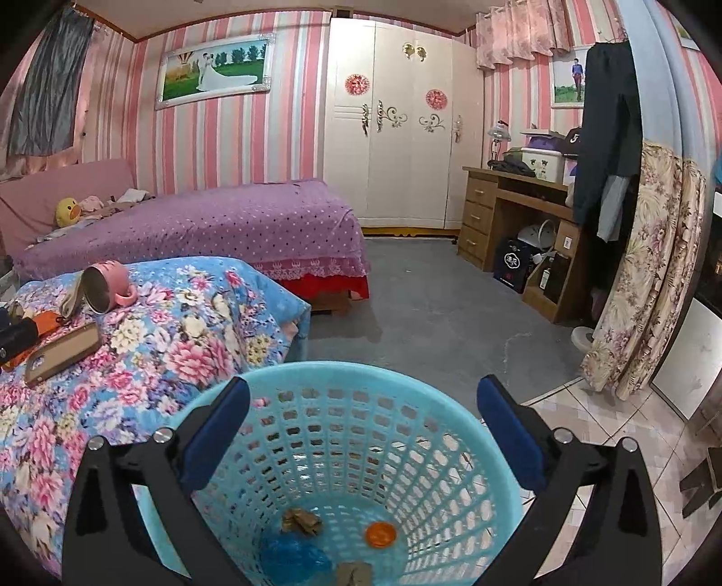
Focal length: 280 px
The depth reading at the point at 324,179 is 2.20 metres.
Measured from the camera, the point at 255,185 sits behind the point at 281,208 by 1.07 metres.
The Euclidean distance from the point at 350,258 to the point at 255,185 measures 1.54 metres.
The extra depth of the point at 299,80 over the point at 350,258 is 1.14 metres.
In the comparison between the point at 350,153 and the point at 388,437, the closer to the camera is the point at 388,437.
